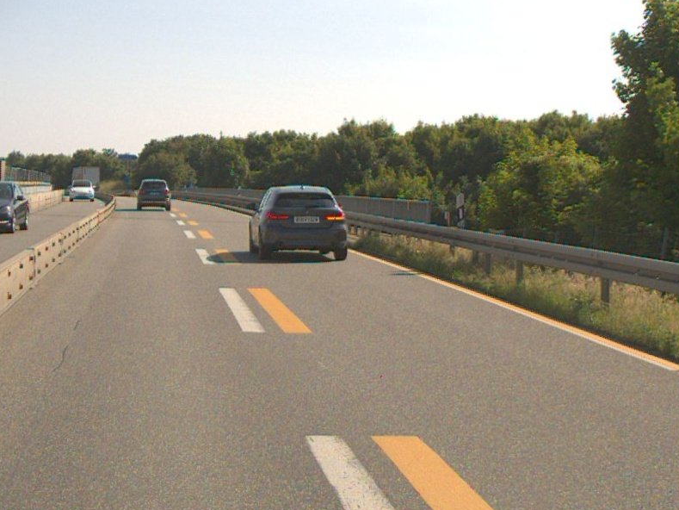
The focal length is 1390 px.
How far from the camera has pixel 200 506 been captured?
6712 millimetres

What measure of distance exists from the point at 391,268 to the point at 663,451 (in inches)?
664

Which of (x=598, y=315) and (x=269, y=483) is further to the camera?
(x=598, y=315)

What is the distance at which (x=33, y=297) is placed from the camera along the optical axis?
1849 cm

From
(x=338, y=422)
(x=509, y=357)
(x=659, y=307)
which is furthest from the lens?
(x=659, y=307)

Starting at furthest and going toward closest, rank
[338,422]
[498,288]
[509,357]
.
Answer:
[498,288], [509,357], [338,422]

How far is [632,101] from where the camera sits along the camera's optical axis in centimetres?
3067

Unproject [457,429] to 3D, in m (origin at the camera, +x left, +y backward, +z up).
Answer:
(-0.75, -9.19, -1.07)

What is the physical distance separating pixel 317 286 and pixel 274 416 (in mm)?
11554

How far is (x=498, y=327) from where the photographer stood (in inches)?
611

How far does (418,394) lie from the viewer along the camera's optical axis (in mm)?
10589

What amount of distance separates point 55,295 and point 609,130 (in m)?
15.8

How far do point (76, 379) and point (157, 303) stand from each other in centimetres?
704

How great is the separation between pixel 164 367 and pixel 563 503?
5.25 m

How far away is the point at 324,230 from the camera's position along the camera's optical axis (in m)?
27.1

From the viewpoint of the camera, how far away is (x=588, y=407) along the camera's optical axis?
10.2 metres

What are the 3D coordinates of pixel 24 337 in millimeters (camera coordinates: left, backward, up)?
(3170, -13835, -797)

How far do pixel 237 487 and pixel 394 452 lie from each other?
1.35 m

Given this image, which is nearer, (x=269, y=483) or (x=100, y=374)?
(x=269, y=483)

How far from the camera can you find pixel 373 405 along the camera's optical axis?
10190mm

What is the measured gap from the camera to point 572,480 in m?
7.70

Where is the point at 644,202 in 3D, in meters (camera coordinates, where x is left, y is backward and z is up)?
(-5.11, -24.13, 0.86)

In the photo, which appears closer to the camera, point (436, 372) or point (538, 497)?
point (538, 497)
